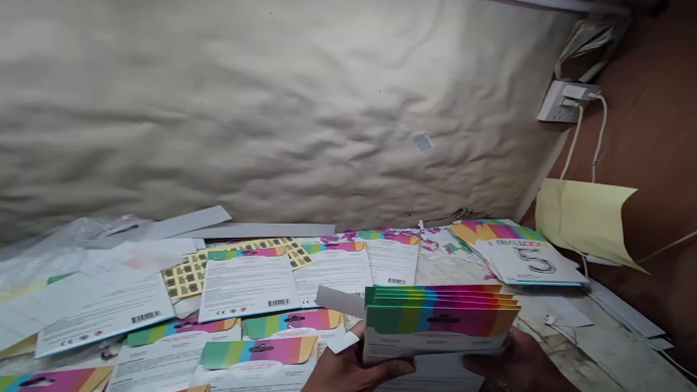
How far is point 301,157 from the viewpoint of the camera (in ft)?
1.879

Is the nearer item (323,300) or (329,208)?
(323,300)

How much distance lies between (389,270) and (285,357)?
26.0 cm

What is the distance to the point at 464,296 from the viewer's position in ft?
0.900

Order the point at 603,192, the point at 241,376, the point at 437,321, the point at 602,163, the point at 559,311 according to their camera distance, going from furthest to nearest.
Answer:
the point at 602,163
the point at 559,311
the point at 603,192
the point at 241,376
the point at 437,321

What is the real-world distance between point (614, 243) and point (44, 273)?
34.64 inches

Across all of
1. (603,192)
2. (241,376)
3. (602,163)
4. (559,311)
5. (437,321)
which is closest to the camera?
(437,321)

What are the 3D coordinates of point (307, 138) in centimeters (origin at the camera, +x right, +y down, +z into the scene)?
(-6.4, -12.4, 55.4)

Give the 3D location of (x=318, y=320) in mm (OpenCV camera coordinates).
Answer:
(-44, 240, 441)

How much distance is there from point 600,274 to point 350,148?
0.583 meters

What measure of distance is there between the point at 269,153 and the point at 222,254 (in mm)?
264

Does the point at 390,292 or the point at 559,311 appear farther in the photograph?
the point at 559,311

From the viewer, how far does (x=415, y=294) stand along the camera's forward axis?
0.275 meters

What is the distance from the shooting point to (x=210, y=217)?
24.05 inches

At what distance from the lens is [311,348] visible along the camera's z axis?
380 millimetres

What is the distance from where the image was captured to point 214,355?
375mm

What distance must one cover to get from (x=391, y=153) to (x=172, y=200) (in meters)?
0.403

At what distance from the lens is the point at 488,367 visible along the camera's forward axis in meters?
0.281

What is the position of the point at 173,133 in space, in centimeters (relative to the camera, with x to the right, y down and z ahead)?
(-25.9, -12.0, 52.6)

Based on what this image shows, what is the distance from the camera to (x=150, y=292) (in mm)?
494

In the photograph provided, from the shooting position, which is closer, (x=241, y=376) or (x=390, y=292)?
(x=390, y=292)

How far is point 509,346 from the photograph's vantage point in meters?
0.290

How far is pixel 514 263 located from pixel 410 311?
401 millimetres
